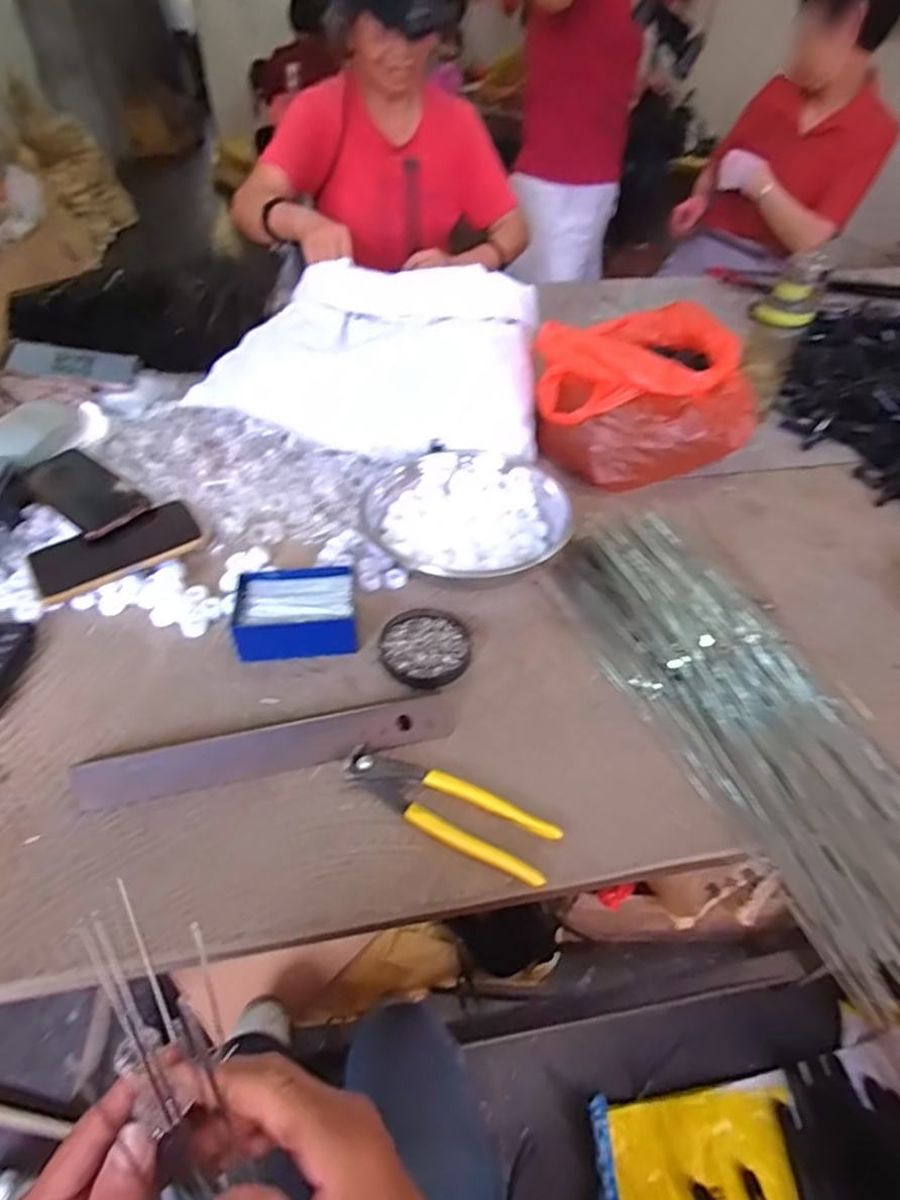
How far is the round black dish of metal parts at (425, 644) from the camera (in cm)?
57.8
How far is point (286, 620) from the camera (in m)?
0.56
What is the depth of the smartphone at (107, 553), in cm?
63.8
